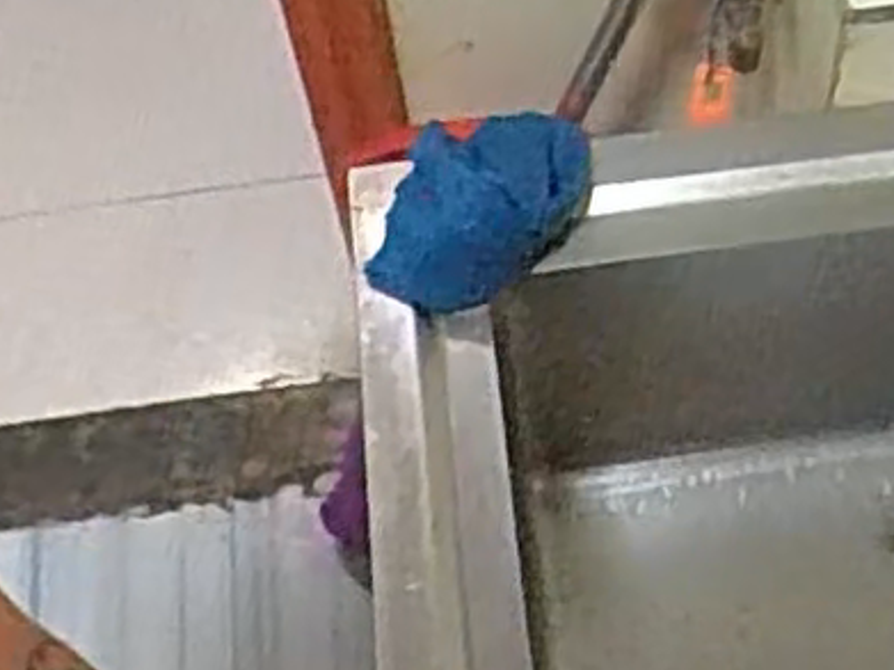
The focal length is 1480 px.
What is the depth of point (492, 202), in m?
0.74
